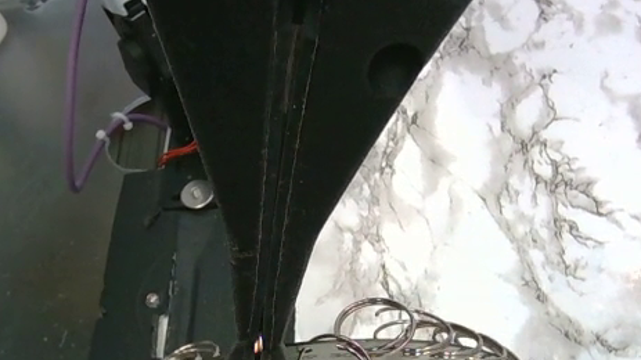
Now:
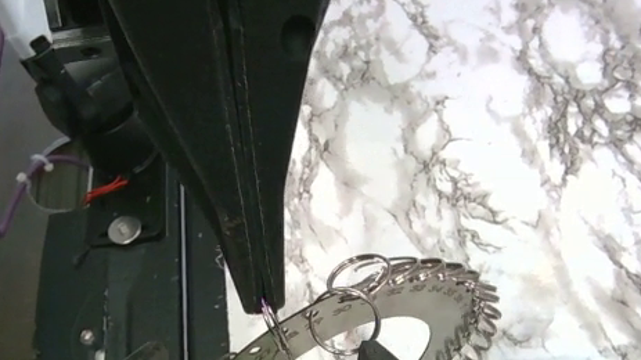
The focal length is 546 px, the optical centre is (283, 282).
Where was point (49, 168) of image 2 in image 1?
[128, 126]
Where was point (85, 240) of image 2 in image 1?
[157, 201]
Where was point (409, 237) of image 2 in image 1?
[497, 223]
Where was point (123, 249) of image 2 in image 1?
[195, 214]
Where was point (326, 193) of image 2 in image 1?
[410, 169]
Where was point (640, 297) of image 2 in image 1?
out of view
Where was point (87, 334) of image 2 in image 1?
[153, 297]
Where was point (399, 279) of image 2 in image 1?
moved
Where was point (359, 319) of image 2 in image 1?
moved
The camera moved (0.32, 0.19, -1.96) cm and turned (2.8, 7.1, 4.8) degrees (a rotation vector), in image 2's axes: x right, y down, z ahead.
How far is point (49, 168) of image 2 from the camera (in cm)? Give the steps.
In image 1: (128, 126)
Lens distortion: small
With the camera's turn undone = (128, 126) rotated by (-2.8, -7.1, -4.8) degrees = (42, 165)
Shift in x = 42 - 49 = -7 px, too small to triangulate
Depth by eye: about 54.0 cm
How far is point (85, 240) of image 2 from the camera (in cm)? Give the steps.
In image 1: (157, 201)
Lens distortion: small
With the camera's turn undone = (157, 201) rotated by (-2.8, -7.1, -4.8) degrees = (79, 240)
Shift in x = 79 - 85 = -6 px, too small to triangulate
Depth by eye: about 48.4 cm
